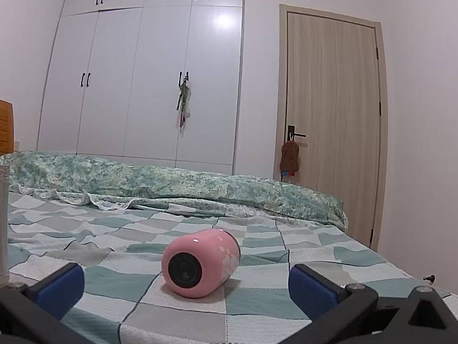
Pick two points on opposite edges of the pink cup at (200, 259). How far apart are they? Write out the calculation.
Physical span ≈ 7.8 cm
Edges: (193, 233), (209, 293)
Apparent span = √((209 - 193)² + (293 - 233)²) = 62 px
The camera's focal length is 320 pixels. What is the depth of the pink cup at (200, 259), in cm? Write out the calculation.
Distance from the camera = focal length × physical span / apparent span = 320 × 7.8 / 62 = 40.3 cm
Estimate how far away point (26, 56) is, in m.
2.243
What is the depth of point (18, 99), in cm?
225.3
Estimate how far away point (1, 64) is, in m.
1.954
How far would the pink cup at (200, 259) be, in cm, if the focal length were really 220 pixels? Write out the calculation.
Distance from the camera = focal length × physical span / apparent span = 220 × 7.8 / 62 = 27.7 cm
